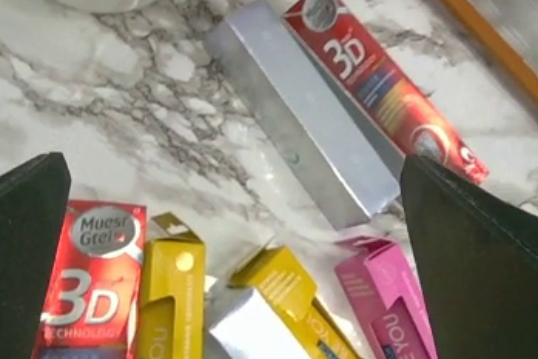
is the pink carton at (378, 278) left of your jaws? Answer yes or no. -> No.
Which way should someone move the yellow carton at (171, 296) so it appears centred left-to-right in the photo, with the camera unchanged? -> Right.
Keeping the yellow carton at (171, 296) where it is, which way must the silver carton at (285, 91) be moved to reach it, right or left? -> Left.
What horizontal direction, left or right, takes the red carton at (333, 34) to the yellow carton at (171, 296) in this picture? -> Left.
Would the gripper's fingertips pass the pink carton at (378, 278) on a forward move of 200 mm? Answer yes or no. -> Yes.
